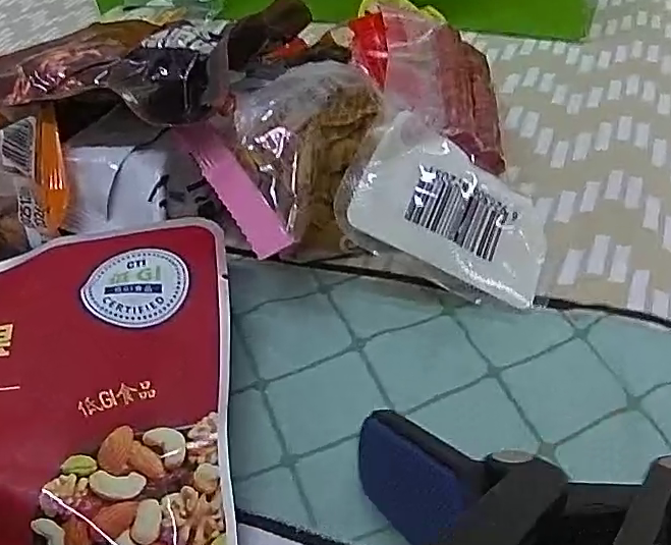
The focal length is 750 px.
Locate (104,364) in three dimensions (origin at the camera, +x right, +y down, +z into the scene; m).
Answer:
(-0.054, 0.022, 0.172)

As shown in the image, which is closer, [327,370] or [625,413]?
[625,413]

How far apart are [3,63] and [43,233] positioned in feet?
0.392

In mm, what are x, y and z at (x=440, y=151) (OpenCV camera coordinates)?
(27, -30, 191)

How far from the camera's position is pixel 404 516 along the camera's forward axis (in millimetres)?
135

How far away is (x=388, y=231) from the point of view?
0.186m

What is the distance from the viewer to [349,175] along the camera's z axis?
0.616ft

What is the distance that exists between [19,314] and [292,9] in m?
0.140

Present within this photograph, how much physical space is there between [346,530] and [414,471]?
0.102ft

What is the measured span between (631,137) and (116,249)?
6.85 inches

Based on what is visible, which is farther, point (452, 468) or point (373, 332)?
point (373, 332)

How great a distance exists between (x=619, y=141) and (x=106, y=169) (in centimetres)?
17.2

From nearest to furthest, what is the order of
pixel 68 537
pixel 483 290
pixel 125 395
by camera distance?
1. pixel 68 537
2. pixel 125 395
3. pixel 483 290

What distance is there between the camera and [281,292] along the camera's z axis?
0.211 meters

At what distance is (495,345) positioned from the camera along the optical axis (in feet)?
0.609

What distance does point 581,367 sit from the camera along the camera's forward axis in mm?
176

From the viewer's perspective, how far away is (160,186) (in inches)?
8.66

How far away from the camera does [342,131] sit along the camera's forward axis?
0.635 feet

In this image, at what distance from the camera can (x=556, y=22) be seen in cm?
30.1

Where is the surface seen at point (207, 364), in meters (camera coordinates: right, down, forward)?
(-0.030, 0.022, 0.175)

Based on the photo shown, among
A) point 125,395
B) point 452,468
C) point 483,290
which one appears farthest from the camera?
point 483,290

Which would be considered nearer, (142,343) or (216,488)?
(216,488)

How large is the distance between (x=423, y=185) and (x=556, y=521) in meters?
0.115
